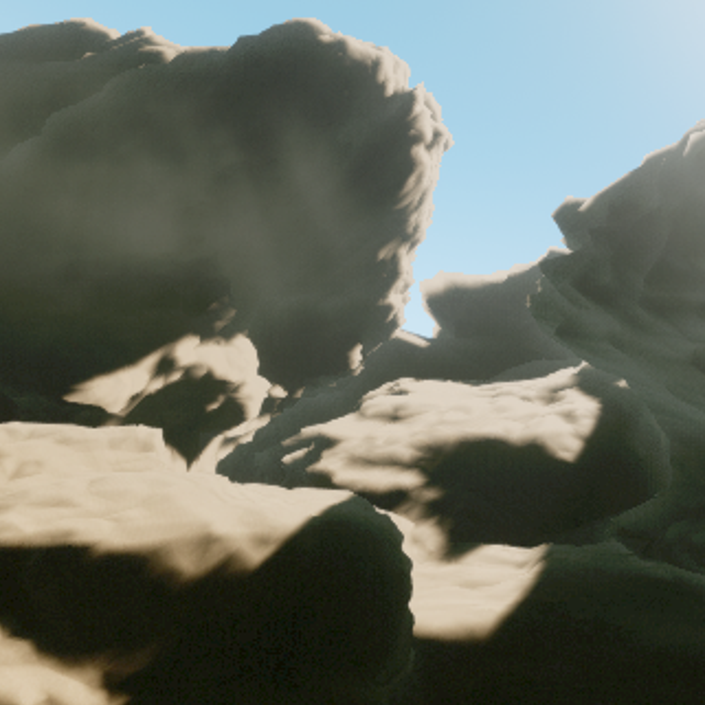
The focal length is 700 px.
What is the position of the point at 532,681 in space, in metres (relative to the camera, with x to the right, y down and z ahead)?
(5.23, 9.15, 20.93)

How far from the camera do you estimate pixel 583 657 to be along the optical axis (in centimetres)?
2103

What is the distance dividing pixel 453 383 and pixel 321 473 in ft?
51.6

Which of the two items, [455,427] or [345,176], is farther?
[345,176]

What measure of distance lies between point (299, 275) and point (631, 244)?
34184mm

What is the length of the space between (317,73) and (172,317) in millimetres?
15579

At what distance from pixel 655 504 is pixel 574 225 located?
40.0 feet

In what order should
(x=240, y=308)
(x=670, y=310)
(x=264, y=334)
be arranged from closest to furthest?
(x=670, y=310)
(x=240, y=308)
(x=264, y=334)

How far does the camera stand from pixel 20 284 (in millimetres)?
32185

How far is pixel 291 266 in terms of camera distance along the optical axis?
43.4m

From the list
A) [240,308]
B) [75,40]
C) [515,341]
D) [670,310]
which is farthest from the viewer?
[515,341]

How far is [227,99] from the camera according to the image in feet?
115

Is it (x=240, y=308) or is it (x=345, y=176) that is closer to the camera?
(x=240, y=308)

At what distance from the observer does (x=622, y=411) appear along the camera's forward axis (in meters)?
34.8

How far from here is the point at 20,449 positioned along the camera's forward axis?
489 inches

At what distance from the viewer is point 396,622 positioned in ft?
35.9

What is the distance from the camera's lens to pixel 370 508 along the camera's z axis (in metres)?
12.0

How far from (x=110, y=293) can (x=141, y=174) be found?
740 cm

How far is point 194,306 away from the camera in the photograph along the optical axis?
32816 millimetres

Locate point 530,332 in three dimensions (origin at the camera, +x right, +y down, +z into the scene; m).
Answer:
(16.43, -1.96, 63.35)

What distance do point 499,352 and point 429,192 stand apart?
20013mm

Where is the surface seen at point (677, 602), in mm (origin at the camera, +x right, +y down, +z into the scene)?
(10183, 7712, 21941)
